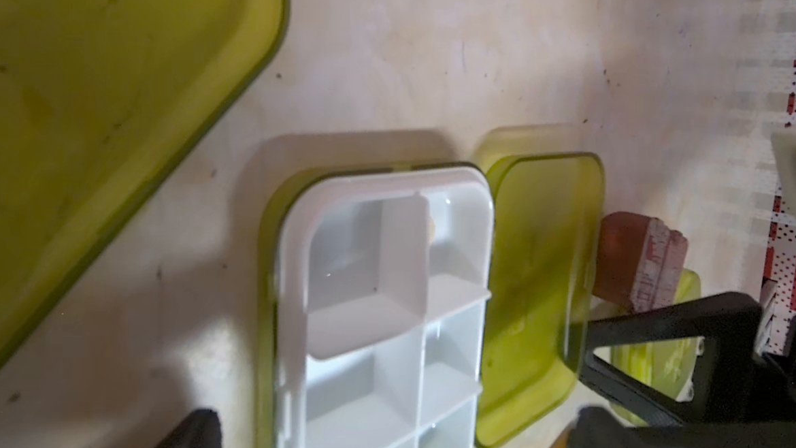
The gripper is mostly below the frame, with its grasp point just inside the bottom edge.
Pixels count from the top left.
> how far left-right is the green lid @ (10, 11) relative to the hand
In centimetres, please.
Left 5.8 cm
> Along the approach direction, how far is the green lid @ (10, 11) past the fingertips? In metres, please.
0.010 m
